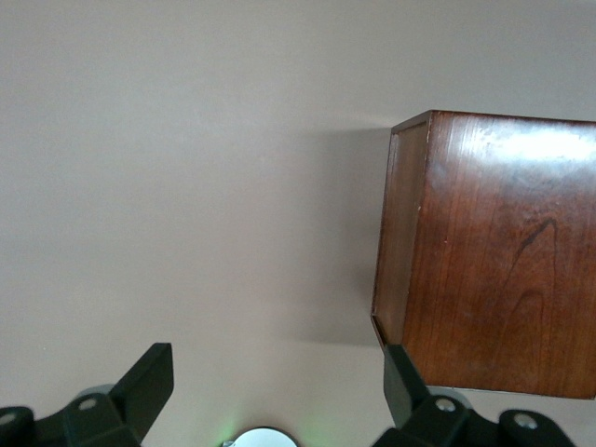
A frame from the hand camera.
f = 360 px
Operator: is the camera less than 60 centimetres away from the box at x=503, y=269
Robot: Yes
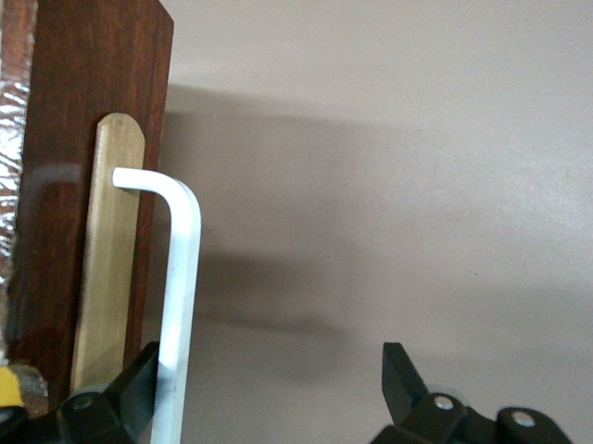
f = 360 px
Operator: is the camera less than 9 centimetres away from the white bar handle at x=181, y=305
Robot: No
